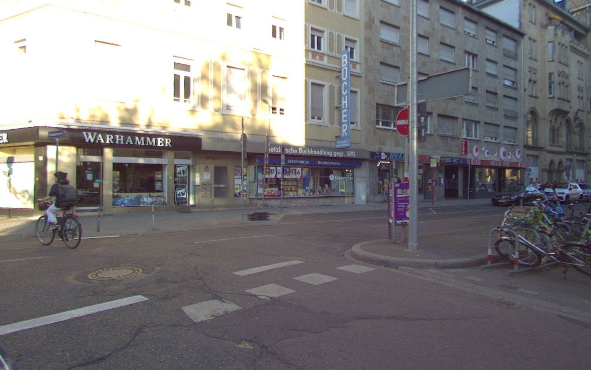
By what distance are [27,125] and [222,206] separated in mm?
9386

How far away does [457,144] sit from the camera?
3106 cm

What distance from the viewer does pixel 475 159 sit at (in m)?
32.5

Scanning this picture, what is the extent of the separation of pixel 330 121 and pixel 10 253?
60.7 feet

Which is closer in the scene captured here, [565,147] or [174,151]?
[174,151]

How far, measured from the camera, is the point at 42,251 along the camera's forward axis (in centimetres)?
793

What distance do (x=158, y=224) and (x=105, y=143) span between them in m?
4.63

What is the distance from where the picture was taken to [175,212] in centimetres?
1758

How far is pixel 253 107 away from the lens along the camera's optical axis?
20.1 metres

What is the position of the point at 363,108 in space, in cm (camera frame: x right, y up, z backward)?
(464, 506, -2493)

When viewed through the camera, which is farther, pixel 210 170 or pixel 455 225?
pixel 210 170

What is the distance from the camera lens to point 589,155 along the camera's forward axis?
47.8 meters

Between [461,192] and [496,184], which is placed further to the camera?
[496,184]

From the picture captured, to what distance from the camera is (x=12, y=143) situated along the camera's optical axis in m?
14.6

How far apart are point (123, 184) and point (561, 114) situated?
1782 inches

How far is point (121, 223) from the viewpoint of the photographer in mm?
13578

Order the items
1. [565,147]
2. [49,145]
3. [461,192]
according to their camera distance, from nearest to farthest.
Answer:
[49,145] → [461,192] → [565,147]

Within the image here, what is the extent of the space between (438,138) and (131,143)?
23181 millimetres

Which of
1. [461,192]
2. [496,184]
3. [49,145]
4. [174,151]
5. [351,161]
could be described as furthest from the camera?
[496,184]

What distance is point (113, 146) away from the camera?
15.5 m

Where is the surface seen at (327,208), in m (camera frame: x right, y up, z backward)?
(1.87, -1.36, -21.67)

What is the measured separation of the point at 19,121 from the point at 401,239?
53.3 feet

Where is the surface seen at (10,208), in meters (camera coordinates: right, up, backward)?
(-12.38, -0.99, -15.71)
